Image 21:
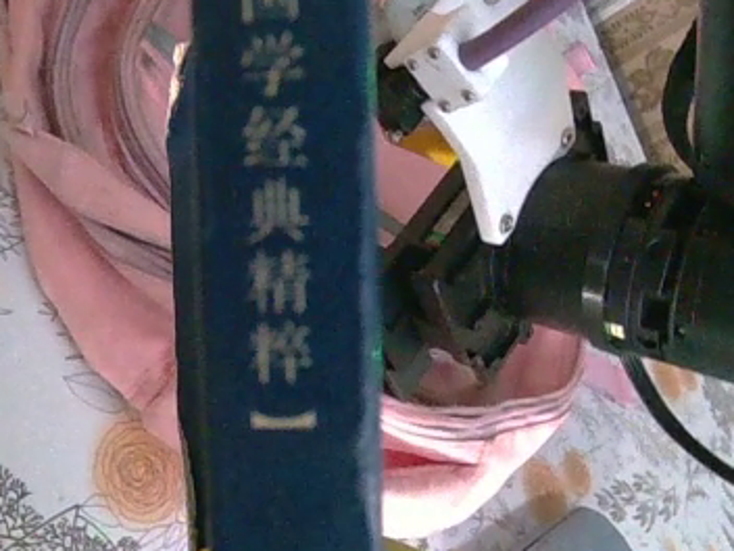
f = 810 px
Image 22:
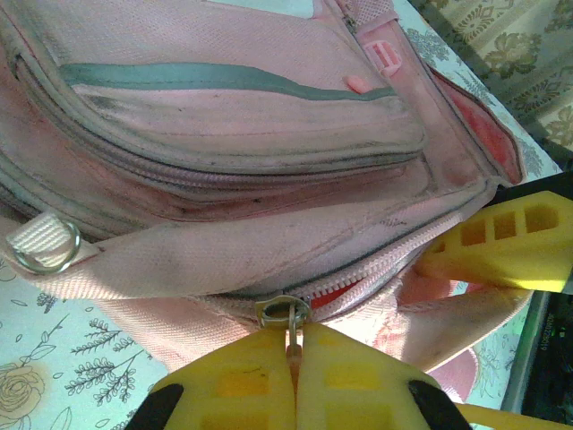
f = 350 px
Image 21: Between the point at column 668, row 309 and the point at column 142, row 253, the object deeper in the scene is the point at column 142, row 253.
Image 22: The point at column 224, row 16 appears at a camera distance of 22.0 cm.
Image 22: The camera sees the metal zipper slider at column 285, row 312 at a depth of 9.2 cm.
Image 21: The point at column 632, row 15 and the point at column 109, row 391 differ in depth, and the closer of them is the point at column 109, row 391.
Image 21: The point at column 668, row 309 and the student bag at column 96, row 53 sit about 22.5 cm from each other.
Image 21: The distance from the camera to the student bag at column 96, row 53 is 31.0 cm.
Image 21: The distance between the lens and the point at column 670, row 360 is 24.3 cm.
